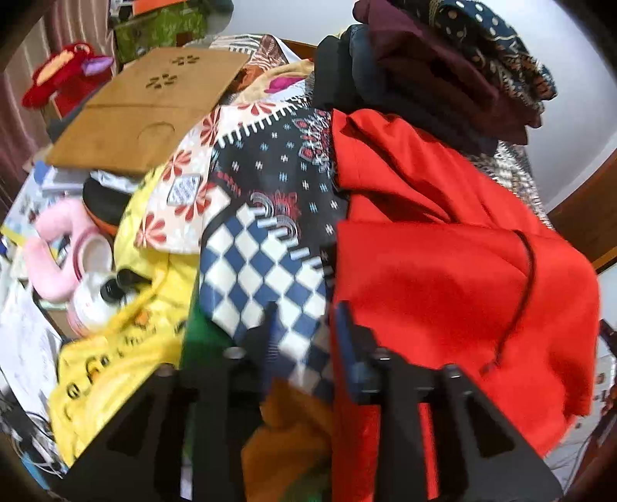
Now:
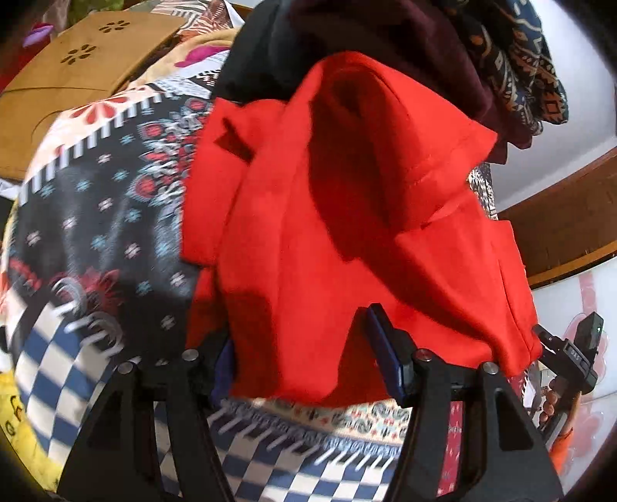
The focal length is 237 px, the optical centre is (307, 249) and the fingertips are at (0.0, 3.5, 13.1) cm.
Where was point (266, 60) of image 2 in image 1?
[354, 86]
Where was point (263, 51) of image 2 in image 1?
[349, 80]
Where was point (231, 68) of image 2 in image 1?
[324, 93]
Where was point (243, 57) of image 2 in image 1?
[332, 85]
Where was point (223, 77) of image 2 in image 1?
[317, 99]
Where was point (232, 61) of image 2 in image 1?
[321, 88]
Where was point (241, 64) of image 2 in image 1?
[333, 89]
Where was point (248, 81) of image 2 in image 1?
[343, 101]
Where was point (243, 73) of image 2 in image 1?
[335, 96]
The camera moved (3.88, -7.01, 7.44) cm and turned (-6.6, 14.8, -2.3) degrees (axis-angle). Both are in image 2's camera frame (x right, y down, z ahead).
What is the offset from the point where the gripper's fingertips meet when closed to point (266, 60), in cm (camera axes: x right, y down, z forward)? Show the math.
Match in image 1: (354, 86)
Lens distortion: too large to triangulate
Depth by eye ≈ 14.3 cm
Right of the camera ≈ -3.3 cm
Down from the camera ≈ -15.1 cm
From the fingertips = (right, down, depth) - fingertips = (-3.3, -15.1, 14.3) - (0.0, 3.5, 13.1) = (-3.3, -18.6, 1.2) cm
If I closed now, would that point be between the fingertips? no
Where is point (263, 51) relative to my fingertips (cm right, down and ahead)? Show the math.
Match in image 1: (349, 80)
Lens distortion: too large to triangulate
Depth by eye ≈ 14.4 cm
Right of the camera ≈ -3.7 cm
Down from the camera ≈ -16.5 cm
From the fingertips = (right, down, depth) - fingertips = (-3.7, -16.5, 14.4) - (0.0, 3.5, 13.1) = (-3.7, -20.0, 1.3) cm
If I closed now, would that point be between the fingertips? no
